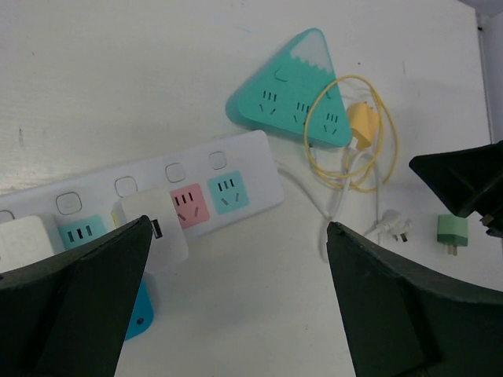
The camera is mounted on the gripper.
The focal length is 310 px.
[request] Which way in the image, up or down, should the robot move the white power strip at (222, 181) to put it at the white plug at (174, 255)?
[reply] down
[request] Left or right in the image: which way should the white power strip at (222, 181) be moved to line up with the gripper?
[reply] right
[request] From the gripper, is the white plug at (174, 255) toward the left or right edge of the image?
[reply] left
